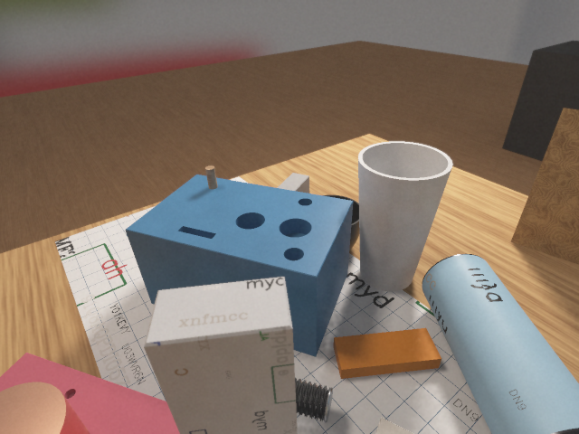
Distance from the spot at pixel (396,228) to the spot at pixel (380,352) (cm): 9
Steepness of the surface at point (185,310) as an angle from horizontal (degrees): 0
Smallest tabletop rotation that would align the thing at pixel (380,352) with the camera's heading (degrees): 86
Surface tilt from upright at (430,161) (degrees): 5
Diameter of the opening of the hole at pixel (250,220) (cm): 2
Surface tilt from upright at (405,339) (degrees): 90
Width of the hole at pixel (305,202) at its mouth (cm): 1
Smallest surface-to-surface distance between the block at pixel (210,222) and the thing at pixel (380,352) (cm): 1
